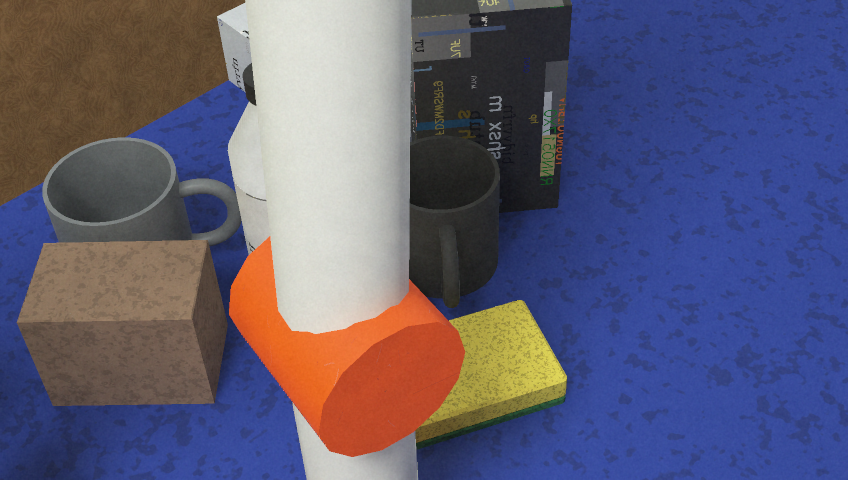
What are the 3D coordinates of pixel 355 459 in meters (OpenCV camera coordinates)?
(-0.029, 0.093, 0.485)

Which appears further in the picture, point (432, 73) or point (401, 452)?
point (432, 73)

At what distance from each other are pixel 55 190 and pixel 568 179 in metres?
0.35

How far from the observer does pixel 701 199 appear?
80.3 centimetres

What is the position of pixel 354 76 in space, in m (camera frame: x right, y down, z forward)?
(-0.021, -0.050, 0.350)

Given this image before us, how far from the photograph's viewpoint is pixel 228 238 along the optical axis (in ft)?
2.49

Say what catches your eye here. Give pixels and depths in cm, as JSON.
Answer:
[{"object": "box", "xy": [125, 323], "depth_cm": 63.7}]

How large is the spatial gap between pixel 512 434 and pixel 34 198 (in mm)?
398

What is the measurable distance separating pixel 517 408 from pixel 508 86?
20.3 cm

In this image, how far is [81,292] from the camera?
65.1 centimetres

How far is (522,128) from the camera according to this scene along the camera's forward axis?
74.7 centimetres

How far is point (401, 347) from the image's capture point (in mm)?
429

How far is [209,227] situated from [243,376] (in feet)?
0.46

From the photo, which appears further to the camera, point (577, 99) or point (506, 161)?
point (577, 99)

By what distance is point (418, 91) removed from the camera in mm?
717

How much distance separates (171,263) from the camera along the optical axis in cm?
66.5

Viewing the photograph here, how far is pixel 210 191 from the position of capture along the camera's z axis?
727 millimetres

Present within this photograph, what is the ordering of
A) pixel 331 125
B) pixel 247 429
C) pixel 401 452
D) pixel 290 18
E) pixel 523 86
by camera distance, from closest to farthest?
pixel 290 18
pixel 331 125
pixel 401 452
pixel 247 429
pixel 523 86
